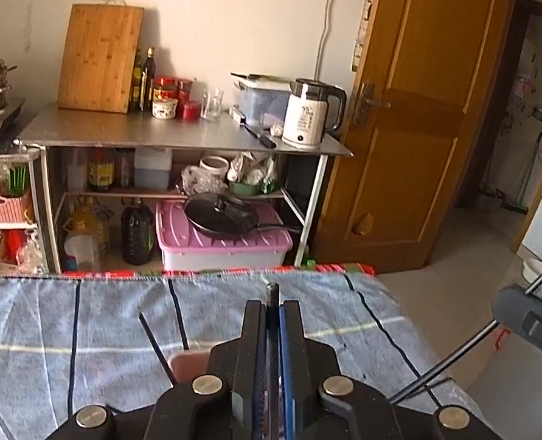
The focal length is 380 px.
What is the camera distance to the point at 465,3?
1298mm

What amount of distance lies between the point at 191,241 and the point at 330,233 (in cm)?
65.8

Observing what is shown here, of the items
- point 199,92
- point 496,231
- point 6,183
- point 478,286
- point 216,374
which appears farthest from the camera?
point 496,231

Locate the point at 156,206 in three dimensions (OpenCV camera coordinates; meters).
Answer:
(-0.498, -0.058, 1.577)

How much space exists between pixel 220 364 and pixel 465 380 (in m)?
1.718

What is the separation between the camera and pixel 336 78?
5.628 ft

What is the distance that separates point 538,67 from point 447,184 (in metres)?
2.315

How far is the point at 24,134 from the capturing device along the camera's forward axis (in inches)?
40.46

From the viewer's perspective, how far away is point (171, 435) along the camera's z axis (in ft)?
0.207

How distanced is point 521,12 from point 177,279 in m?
3.428

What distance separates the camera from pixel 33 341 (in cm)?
44.2

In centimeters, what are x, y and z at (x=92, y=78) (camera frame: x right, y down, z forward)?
(-72.0, -56.9, 130.9)

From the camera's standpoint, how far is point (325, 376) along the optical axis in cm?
8.7

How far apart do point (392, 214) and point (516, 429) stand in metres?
1.181

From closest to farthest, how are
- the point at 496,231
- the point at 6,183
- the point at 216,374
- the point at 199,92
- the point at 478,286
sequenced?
the point at 216,374 < the point at 6,183 < the point at 199,92 < the point at 478,286 < the point at 496,231

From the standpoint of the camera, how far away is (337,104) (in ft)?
4.288

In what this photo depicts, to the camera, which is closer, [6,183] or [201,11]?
[6,183]

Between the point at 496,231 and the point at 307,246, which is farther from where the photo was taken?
the point at 496,231

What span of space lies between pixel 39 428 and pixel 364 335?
0.505 meters

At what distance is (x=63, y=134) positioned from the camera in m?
1.098

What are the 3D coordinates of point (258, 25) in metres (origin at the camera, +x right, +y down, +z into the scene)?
(-0.055, -0.849, 1.475)

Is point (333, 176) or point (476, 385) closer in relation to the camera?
point (476, 385)

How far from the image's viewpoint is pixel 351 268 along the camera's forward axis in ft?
2.531
